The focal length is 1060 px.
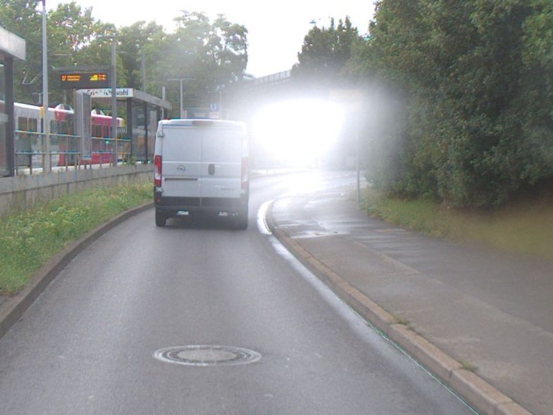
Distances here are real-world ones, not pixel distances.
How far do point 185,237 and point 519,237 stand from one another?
6.43 metres

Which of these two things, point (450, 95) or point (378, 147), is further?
point (378, 147)

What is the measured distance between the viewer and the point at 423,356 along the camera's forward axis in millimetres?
8229

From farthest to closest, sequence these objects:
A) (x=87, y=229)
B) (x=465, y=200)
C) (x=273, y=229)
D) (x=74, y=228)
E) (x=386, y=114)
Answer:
(x=386, y=114)
(x=273, y=229)
(x=465, y=200)
(x=87, y=229)
(x=74, y=228)

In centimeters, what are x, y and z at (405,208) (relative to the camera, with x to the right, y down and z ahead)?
(285, 2, 2372)

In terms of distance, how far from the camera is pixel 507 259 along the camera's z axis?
13948 millimetres

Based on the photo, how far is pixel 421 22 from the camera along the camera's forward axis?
827 inches

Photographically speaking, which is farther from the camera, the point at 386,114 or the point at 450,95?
the point at 386,114

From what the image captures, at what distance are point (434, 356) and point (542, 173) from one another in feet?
31.9

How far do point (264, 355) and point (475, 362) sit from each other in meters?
1.69

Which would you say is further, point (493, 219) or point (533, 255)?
point (493, 219)

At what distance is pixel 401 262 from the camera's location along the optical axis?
14063mm

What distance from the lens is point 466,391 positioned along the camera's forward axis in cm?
702

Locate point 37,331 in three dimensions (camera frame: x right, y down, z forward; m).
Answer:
(-2.07, 1.02, 9.16)

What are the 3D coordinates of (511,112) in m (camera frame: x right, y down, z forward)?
(3.95, -1.52, 18.04)

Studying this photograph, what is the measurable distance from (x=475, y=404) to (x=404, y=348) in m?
2.03

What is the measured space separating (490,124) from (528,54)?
13.1 ft

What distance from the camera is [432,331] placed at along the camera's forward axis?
873 cm

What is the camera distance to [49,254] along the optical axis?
13809 mm

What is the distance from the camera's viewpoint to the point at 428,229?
62.0 ft

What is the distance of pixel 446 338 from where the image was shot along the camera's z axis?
835cm

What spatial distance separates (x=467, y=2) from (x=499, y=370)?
11044mm

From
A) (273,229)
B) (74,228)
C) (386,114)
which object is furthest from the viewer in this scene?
(386,114)
